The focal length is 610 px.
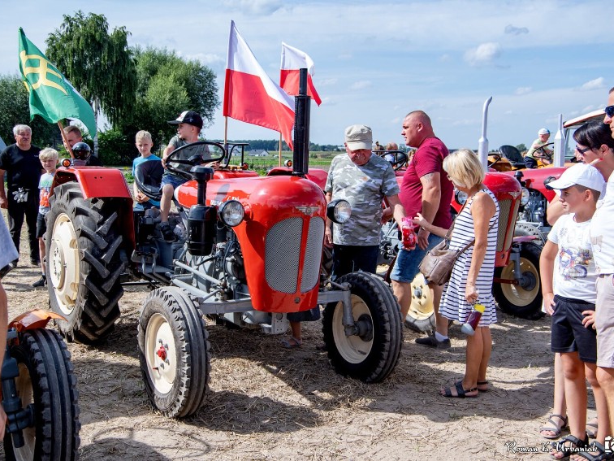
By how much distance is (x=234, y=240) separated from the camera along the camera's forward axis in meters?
3.69

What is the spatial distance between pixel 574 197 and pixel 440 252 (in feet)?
3.41

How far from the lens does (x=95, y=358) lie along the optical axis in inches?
170

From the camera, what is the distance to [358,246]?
452cm

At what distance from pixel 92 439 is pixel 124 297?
325 centimetres

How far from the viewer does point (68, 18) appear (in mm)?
33140

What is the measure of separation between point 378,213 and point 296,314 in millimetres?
1110

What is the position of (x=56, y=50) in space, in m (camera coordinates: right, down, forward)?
(-13.57, -9.72, 32.88)

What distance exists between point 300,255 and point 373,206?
1086 millimetres

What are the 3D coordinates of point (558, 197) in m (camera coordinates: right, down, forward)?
(1.30, -0.17, 3.18)

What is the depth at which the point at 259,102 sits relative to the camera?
259 inches

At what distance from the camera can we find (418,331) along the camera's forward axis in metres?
5.28

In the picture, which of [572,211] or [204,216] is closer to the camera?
[572,211]

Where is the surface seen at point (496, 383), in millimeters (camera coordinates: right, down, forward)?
(1277, 1029, 4138)

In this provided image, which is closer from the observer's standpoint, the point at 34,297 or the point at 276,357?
the point at 276,357

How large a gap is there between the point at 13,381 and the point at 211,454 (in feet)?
3.67

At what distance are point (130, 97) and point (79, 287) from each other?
107 ft

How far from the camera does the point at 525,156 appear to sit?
8.60 m

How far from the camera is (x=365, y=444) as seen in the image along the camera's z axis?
10.3 feet

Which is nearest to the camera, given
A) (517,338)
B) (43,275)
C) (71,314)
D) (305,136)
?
(305,136)

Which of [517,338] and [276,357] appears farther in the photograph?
[517,338]

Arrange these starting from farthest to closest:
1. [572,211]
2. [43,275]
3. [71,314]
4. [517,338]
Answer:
[43,275], [517,338], [71,314], [572,211]

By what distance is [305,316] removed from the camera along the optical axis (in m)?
3.75
